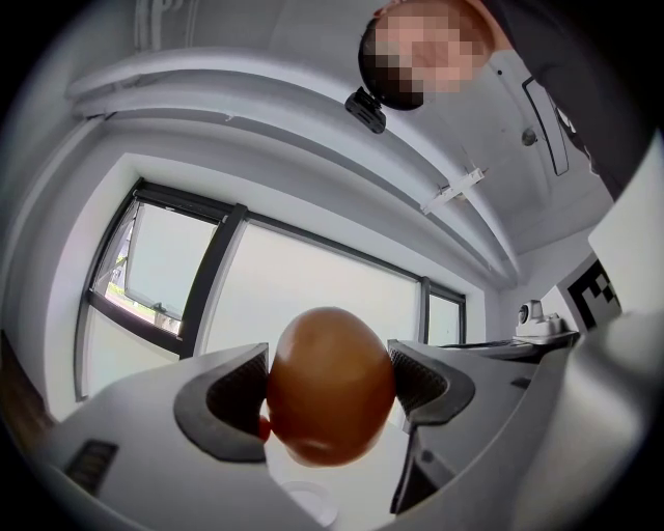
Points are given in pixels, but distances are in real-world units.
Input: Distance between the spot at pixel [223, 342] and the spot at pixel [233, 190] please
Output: about 0.833 m
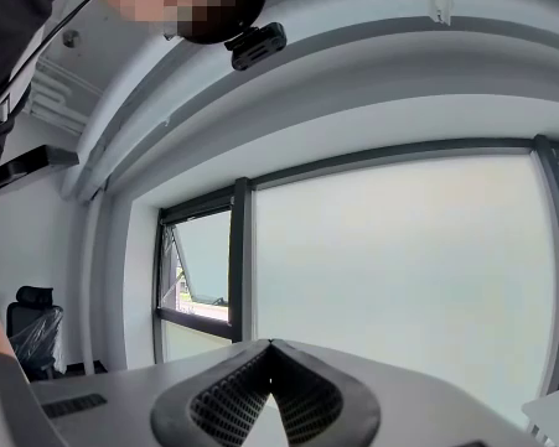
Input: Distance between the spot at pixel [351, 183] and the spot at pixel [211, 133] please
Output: about 0.738 m
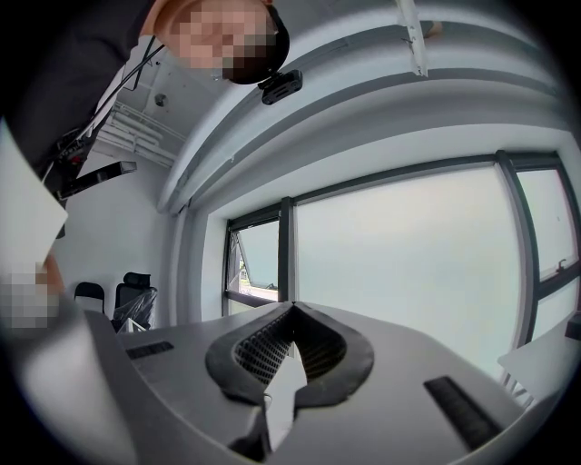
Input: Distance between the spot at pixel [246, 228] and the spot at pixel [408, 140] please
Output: about 1.425 m
